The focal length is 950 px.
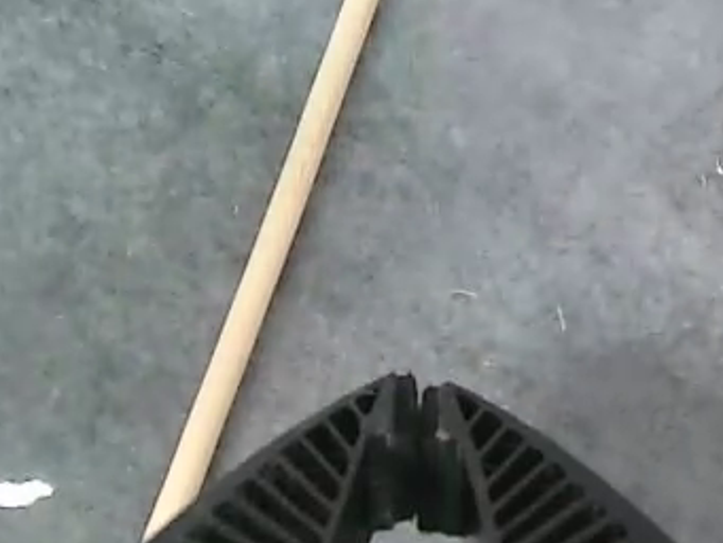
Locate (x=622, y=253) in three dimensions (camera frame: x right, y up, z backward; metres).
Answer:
(0.045, 0.003, -0.163)

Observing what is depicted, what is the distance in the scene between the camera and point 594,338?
0.530 feet

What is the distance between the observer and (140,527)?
17.0 cm

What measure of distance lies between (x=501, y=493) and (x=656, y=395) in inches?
2.44

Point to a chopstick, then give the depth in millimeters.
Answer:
[329, 124], 174 millimeters

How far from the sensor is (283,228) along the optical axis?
17.1 cm

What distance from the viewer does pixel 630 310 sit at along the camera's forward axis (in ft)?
0.53

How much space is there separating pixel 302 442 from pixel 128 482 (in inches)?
2.60

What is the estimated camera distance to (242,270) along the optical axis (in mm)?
174

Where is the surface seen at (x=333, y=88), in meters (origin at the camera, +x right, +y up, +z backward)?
(-0.005, 0.033, -0.174)

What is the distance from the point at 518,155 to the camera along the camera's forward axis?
0.17m

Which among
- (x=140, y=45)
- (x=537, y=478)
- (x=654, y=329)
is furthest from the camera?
(x=140, y=45)

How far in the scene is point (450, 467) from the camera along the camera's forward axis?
0.12m

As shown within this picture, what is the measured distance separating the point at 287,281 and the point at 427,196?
29mm

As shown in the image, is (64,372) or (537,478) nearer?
(537,478)

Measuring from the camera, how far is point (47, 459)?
0.17m

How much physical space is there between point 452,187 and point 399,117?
16 mm

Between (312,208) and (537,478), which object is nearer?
(537,478)
